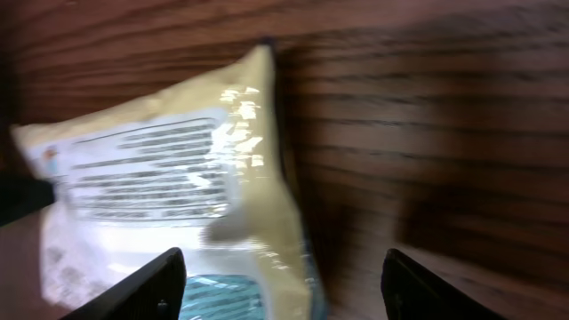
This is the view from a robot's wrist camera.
Taking depth into account, what's the distance between the surface at (147, 53) and the surface at (337, 128)? A rough figure will do. -> 10 centimeters
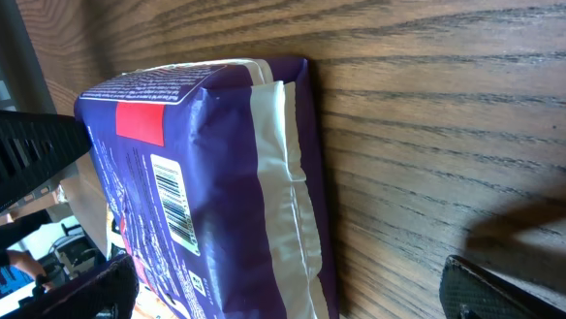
Taking depth into account, what's the distance between the surface at (265, 47) and the surface at (203, 302)? A rough figure will do. -> 10 centimeters
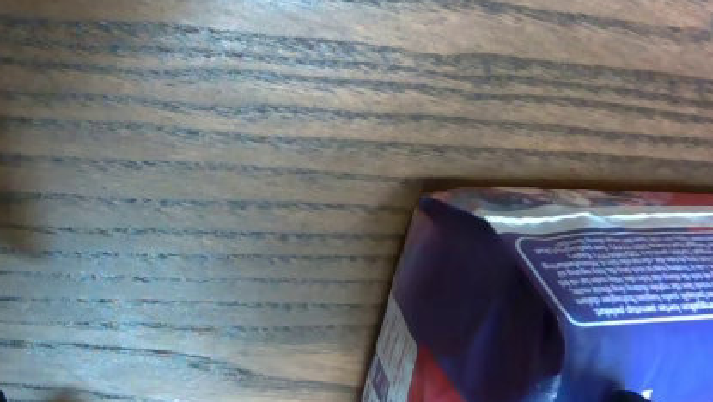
Taking depth into account, what's the distance between the surface at (681, 109) and the surface at (402, 157)? A rough figure will do. -> 8 centimeters
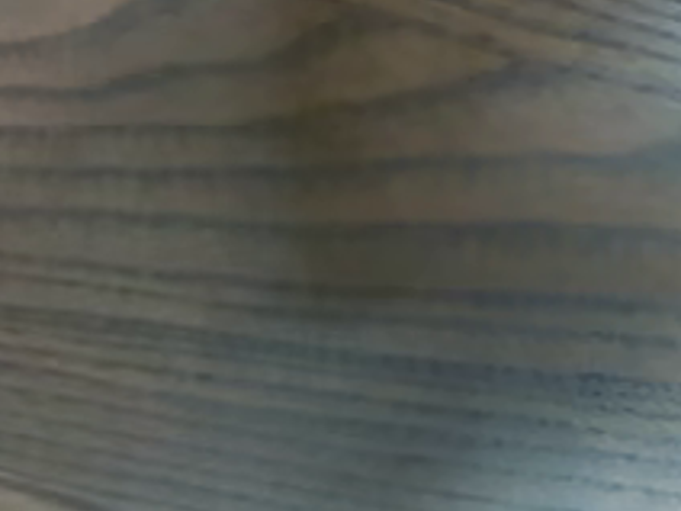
Taking depth into account, what's the distance between the surface at (624, 380) and the surface at (595, 258)? A rough figure will do. -> 3 centimeters
